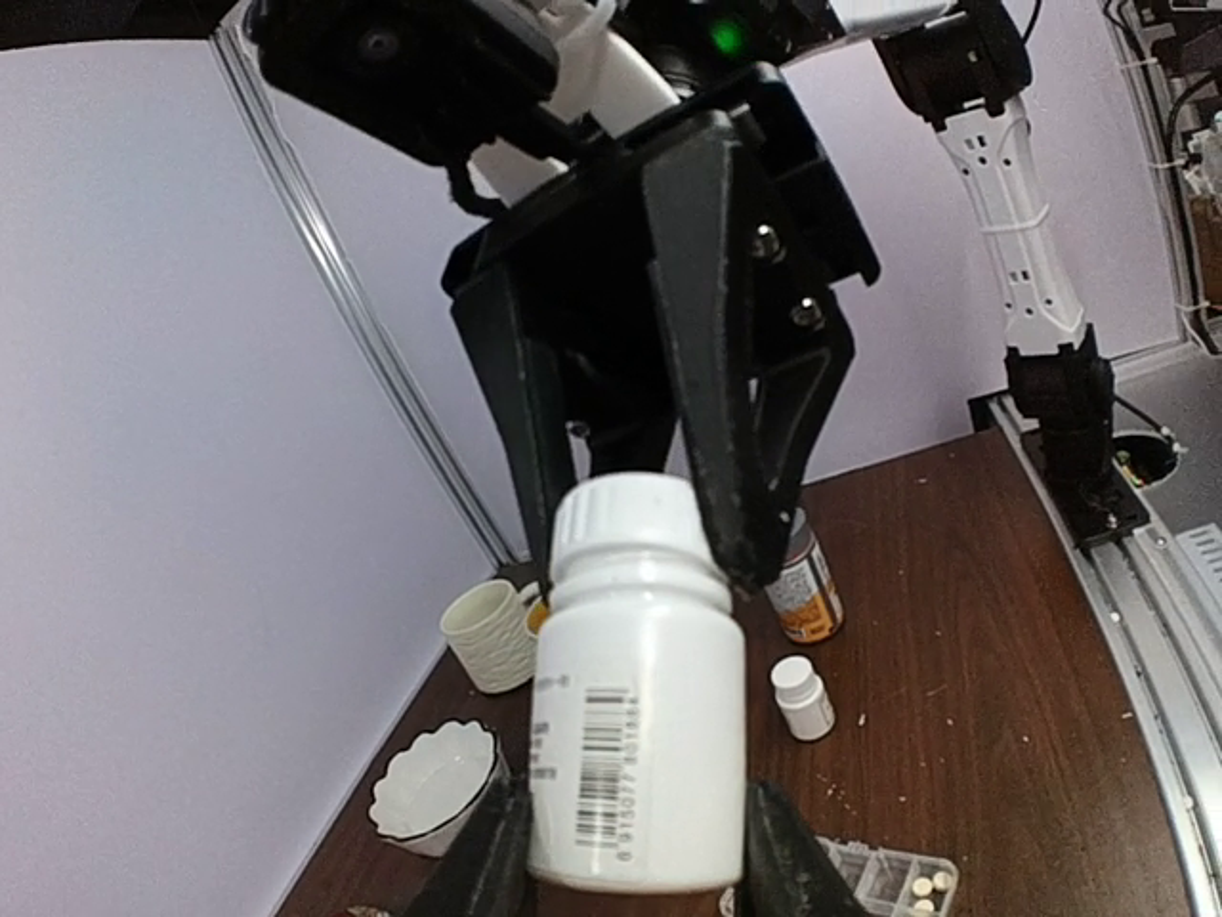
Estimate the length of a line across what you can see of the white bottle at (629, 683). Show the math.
Actual size ≈ 3.0 cm
Edges: (536, 682), (744, 685)
Size in pixels = √((744 − 536)² + (685 − 682)²) = 208 px
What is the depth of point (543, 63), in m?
0.097
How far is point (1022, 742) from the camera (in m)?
0.327
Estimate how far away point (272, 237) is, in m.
0.748
